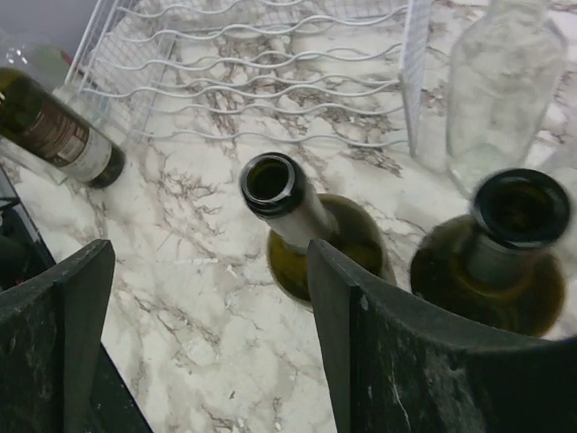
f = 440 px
With columns numbered from the right edge, is the column shift that would bring the labelled dark bottle at column 485, row 266 to the centre positive or negative?
Positive

Told to pick the object farther left in the photo, which should the robot choose: the labelled dark bottle at column 485, row 266 or the wine bottle at column 17, row 109?
The wine bottle

To focus on the wine bottle at column 17, row 109 instead of the labelled dark bottle at column 485, row 266, should a photographer set the lens nearer or farther?
Farther

Suppose we store range-from-camera for the labelled dark bottle at column 485, row 266 and the wine bottle at column 17, row 109. Which gets the maximum of the two ranges, the wine bottle at column 17, row 109 or the labelled dark bottle at column 485, row 266?
The wine bottle

